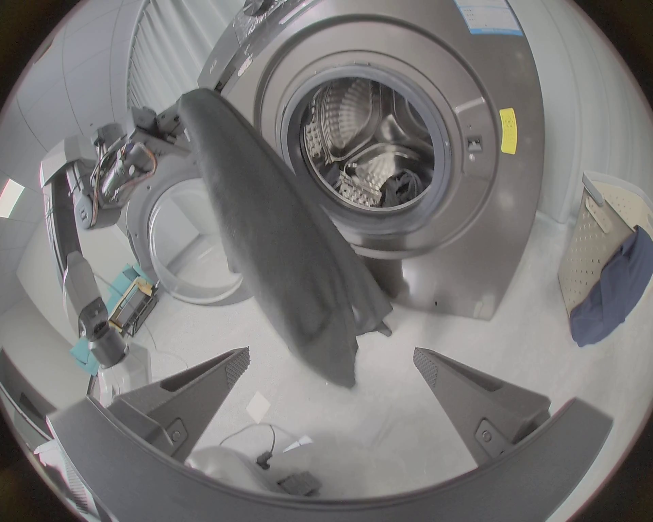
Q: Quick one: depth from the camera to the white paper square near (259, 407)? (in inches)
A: approximately 18.3in
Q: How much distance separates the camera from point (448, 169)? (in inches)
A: approximately 7.9in
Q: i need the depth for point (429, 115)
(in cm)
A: approximately 16.3cm
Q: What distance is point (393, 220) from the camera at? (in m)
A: approximately 0.339m
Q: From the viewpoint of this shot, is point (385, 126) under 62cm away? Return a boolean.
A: true
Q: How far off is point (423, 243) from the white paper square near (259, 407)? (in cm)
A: approximately 68.8cm
